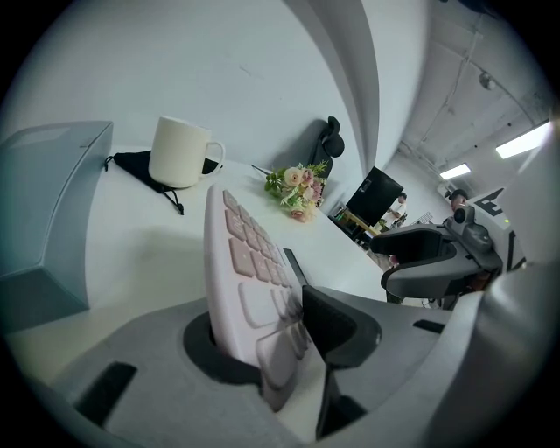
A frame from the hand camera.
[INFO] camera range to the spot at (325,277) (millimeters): 210
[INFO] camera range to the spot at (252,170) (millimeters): 463
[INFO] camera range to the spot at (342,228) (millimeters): 1038
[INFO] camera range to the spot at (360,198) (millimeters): 1163
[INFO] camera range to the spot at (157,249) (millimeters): 101
